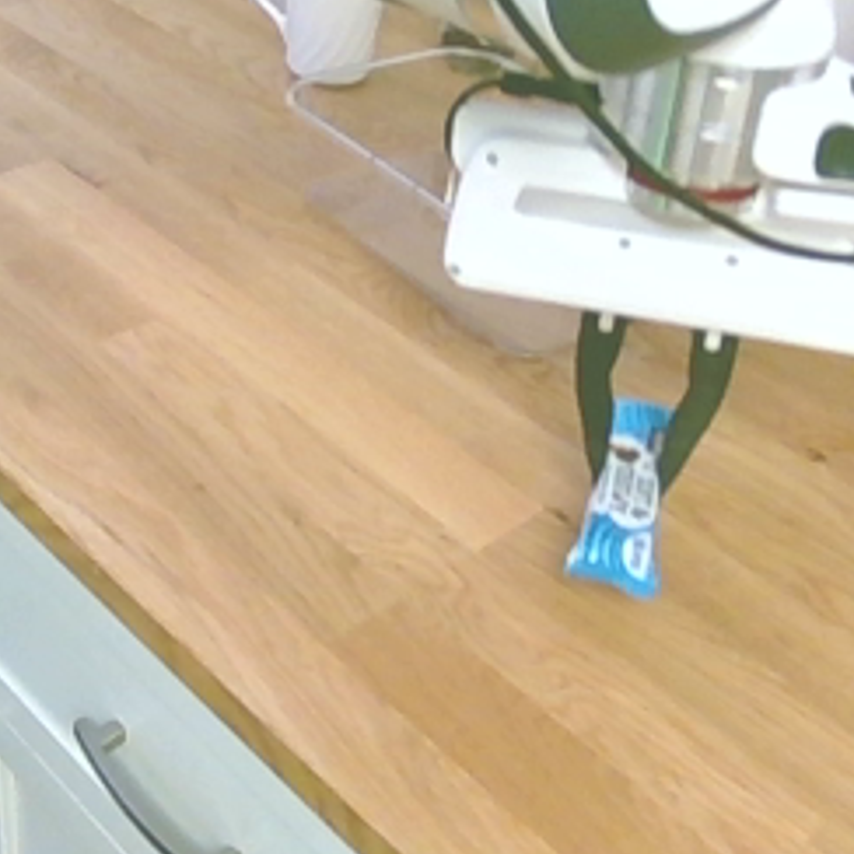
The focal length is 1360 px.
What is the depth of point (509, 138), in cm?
56.9
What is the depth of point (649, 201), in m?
0.567
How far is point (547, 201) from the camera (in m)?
0.580
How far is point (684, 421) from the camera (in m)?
0.620
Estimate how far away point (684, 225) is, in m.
0.568
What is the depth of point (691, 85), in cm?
50.9
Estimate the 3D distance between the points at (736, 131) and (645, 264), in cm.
8.0
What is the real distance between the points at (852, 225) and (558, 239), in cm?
11.8
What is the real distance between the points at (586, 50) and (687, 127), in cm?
9.4
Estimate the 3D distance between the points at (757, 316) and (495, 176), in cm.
12.6
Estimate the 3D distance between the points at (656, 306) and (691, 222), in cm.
4.1
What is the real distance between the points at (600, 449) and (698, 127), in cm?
17.7
